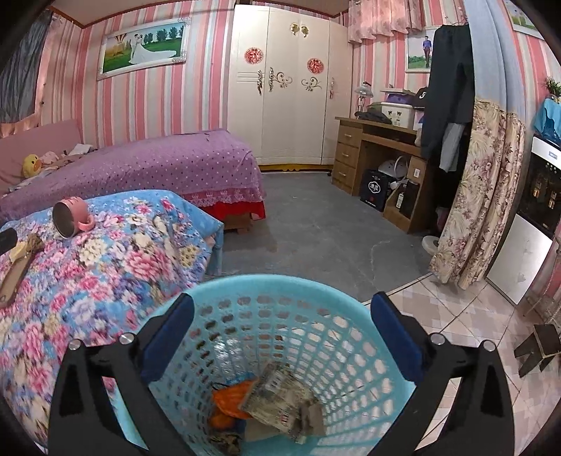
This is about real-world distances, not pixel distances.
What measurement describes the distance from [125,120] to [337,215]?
9.433 feet

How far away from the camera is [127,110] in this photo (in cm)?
198.5

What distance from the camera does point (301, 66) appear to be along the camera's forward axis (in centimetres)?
198.1

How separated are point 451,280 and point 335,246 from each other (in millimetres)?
709

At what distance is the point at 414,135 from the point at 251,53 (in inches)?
72.99

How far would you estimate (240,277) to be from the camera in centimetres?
22.9

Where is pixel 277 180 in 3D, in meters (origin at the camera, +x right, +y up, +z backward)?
(-0.033, 0.532, -2.266)

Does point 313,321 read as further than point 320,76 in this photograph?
No

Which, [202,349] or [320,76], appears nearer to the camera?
[202,349]

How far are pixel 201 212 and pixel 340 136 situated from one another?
1.891m

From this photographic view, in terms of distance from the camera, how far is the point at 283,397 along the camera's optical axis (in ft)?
0.788

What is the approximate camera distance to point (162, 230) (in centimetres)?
34.6

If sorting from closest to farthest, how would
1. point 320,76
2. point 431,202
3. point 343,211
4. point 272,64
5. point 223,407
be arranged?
point 223,407, point 431,202, point 343,211, point 272,64, point 320,76

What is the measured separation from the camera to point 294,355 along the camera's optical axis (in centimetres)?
27.3

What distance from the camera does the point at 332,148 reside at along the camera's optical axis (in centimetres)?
261.3

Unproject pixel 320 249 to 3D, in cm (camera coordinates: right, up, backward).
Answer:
(21.7, -10.8, -118.1)

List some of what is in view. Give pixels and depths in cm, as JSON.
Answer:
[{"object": "printed packet", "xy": [277, 400], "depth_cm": 23.2}, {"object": "floral table", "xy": [116, 267], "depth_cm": 22.1}, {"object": "orange wrapper", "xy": [231, 400], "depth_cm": 21.2}, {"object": "wooden desk", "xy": [372, 154], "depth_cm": 177.8}, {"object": "light blue trash basket", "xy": [281, 291], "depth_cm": 23.6}, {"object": "purple bed", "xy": [140, 168], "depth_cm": 85.3}]

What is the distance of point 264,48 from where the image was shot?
175.4 cm
